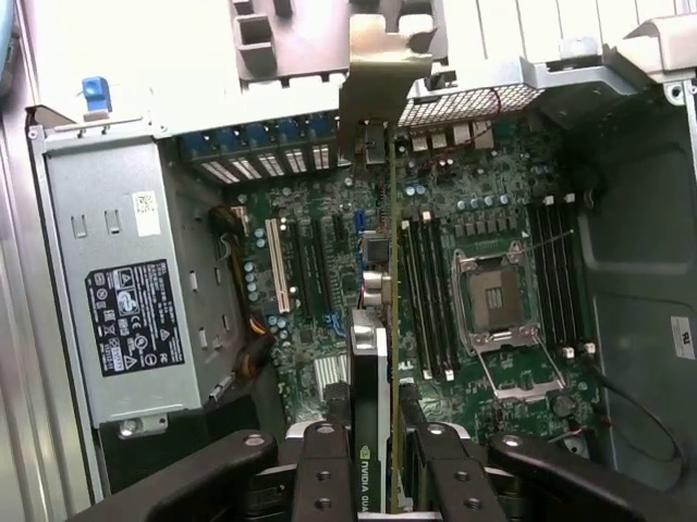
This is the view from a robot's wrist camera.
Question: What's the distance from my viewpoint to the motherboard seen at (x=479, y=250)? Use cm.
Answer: 41.0 centimeters.

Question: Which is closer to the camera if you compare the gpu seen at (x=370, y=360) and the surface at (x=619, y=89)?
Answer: The gpu seen at (x=370, y=360).

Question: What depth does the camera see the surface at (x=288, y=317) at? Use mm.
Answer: 405 millimeters.

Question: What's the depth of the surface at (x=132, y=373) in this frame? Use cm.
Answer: 25.7 centimeters.

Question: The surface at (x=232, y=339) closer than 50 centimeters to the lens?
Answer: Yes.

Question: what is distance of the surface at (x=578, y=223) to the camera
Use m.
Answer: 0.411 meters.

